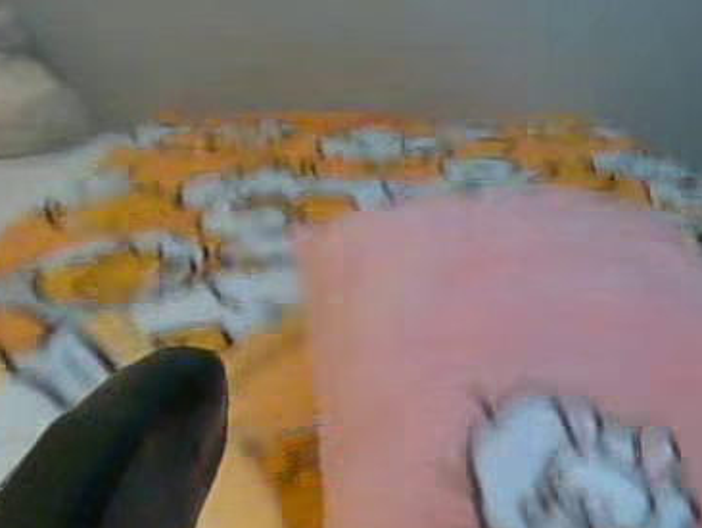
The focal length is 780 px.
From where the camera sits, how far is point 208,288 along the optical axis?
666 mm

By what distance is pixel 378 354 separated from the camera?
0.314 m

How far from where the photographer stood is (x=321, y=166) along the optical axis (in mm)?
1059

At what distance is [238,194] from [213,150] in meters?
0.240

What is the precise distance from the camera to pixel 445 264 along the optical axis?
1.190 feet

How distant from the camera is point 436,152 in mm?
1127

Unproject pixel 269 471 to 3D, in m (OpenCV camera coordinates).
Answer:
(-0.040, 0.104, 0.388)

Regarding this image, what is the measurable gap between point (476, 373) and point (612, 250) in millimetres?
127

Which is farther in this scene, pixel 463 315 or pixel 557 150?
pixel 557 150

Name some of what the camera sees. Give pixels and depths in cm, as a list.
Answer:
- pillow (559, 507): 22.7 cm

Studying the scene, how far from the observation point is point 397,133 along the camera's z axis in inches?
49.66

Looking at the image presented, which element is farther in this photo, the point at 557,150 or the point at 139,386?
the point at 557,150

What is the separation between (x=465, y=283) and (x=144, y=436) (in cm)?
27.1

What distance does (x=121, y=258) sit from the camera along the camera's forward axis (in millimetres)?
746

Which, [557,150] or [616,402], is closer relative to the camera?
[616,402]

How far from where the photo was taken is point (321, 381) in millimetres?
329

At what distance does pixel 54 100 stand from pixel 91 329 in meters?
0.903

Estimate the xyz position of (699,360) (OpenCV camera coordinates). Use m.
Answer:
(0.132, 0.036, 0.285)
